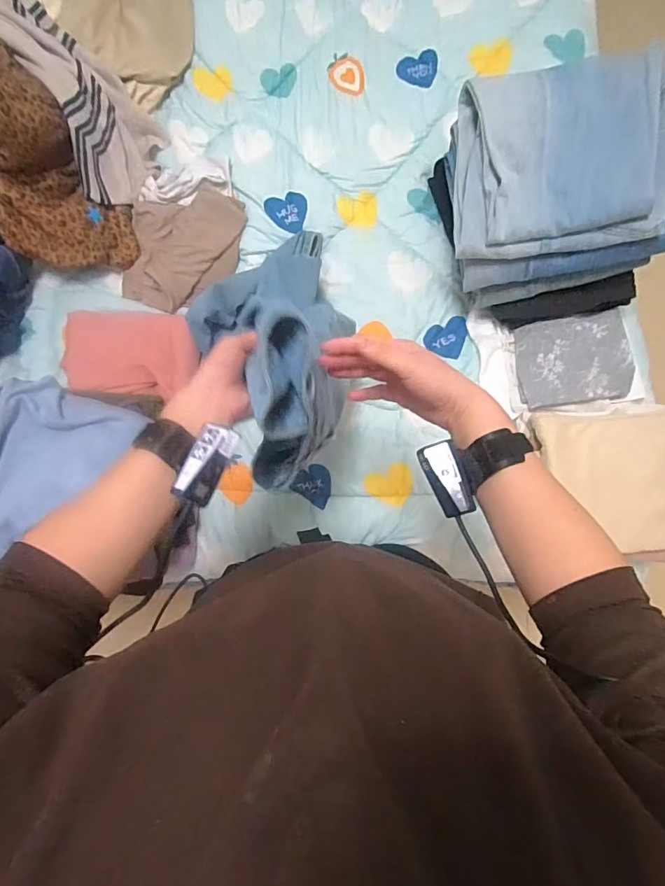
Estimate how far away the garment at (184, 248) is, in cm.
89.4
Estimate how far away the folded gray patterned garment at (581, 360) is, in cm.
81.3
